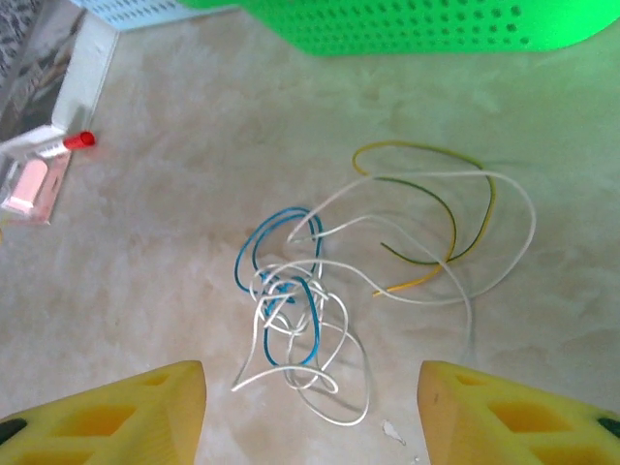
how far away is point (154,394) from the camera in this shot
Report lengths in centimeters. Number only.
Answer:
7.2
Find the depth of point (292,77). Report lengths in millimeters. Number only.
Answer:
277
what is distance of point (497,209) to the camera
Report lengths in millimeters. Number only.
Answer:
174
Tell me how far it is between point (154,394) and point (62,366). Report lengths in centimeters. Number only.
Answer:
32.2
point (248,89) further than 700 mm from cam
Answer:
no
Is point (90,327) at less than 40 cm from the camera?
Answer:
yes
